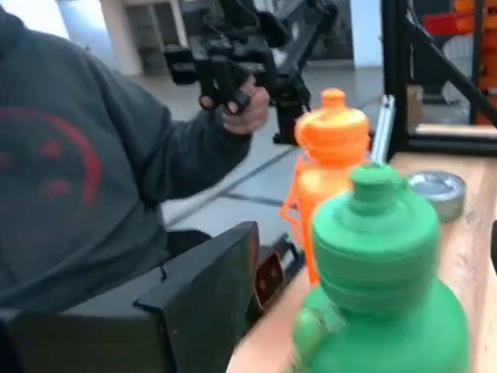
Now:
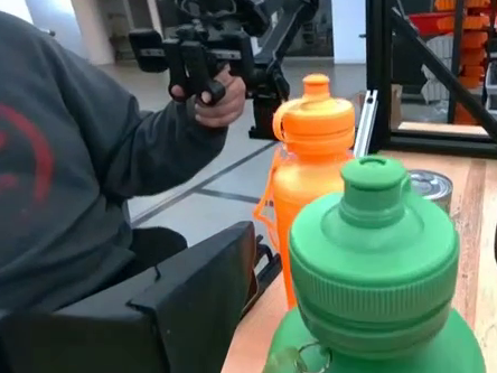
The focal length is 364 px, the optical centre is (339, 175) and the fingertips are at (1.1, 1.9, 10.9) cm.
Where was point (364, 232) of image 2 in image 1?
[366, 219]
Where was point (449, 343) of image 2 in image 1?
[438, 309]
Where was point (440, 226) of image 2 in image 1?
[426, 215]
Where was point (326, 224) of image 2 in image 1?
[338, 214]
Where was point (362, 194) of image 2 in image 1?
[363, 191]
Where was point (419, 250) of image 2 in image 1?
[408, 233]
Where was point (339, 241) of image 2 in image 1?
[348, 226]
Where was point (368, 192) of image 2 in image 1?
[368, 189]
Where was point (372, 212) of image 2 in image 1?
[372, 204]
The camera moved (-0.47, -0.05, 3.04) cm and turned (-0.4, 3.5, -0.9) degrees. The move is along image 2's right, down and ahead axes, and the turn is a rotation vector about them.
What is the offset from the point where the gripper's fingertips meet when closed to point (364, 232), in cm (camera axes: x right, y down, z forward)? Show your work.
In image 1: (366, 219)
Lens distortion: small
With the camera's turn undone = (366, 219) rotated by (0.4, -3.5, 0.9) degrees = (343, 217)
Shift in x = 343 - 364 = -21 px
Pixels from centre = 343 - 339 = 4 px
Depth = (focal length * move right - pixels from centre * move ahead) / shift = (364 * (-0.47) - 4 * 3.04) / (-21) = (-171.08 - 12.16) / (-21) = -183.24 / (-21) = 8.7 cm
Right of the camera = (x - centre x) * depth / focal length = (364 - 339) * 8.7 / 364 = 0.6 cm
Down from the camera = (y - centre y) * depth / focal length = (232 - 175) * 8.7 / 364 = 1.4 cm
Offset = (right, down, depth) - fingertips = (0.6, 1.4, 8.7) - (1.1, 1.9, 10.9) = (-0.5, -0.5, -2.2) cm
Would the fingertips close on that exact spot? maybe
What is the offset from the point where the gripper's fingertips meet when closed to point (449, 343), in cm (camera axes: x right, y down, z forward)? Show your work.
In image 1: (438, 309)
Lens distortion: small
With the camera's turn undone = (438, 309) rotated by (0.4, -3.5, 0.9) degrees = (412, 306)
Shift in x = 412 - 449 = -37 px
Pixels from centre = 412 - 339 = 73 px
Depth = (focal length * move right - pixels from centre * move ahead) / shift = (364 * (-0.47) - 73 * 3.04) / (-37) = (-171.08 - 221.92) / (-37) = -393 / (-37) = 10.6 cm
Right of the camera = (x - centre x) * depth / focal length = (449 - 339) * 10.6 / 364 = 3.2 cm
Down from the camera = (y - centre y) * depth / focal length = (343 - 175) * 10.6 / 364 = 4.9 cm
Offset = (right, down, depth) - fingertips = (3.2, 4.9, 10.6) - (1.1, 1.9, 10.9) = (2.1, 3.0, -0.3) cm
Would the fingertips close on that exact spot? no
